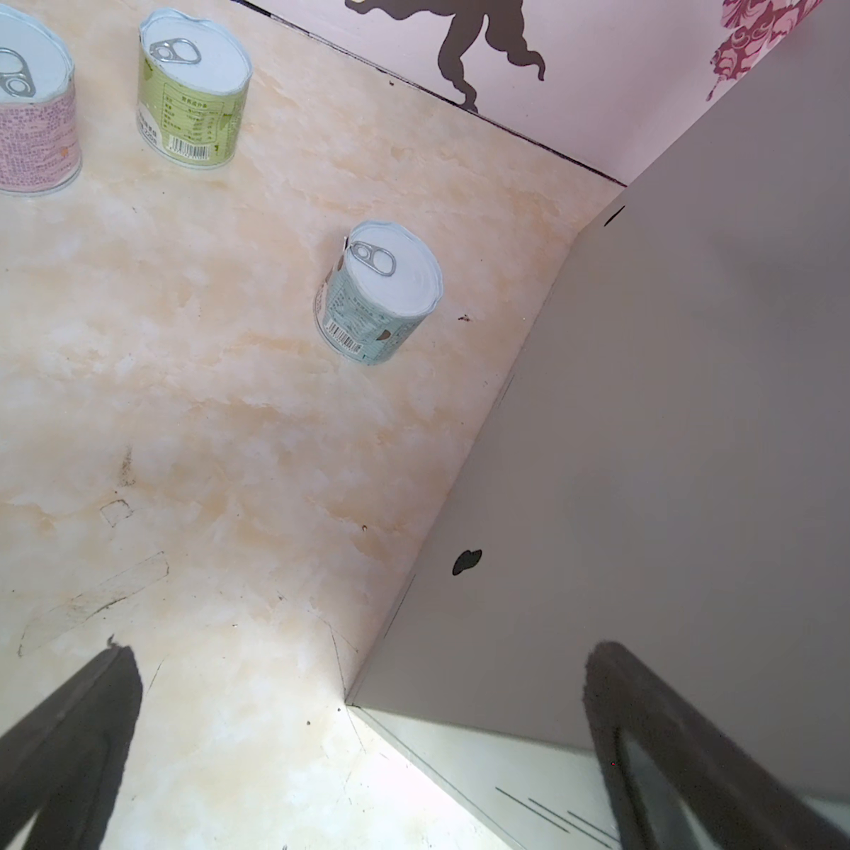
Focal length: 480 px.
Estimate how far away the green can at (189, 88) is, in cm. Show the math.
Physical size: about 7.1 cm
Edges: (139, 78), (245, 101)
Size in the image = sqrt((245 - 139)^2 + (101 - 78)^2) = 108 px
Depth = focal length * physical size / size in the image = 480 * 7.1 / 108 = 31.6 cm
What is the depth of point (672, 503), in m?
0.150
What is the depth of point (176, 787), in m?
0.218
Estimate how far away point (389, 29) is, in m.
0.532
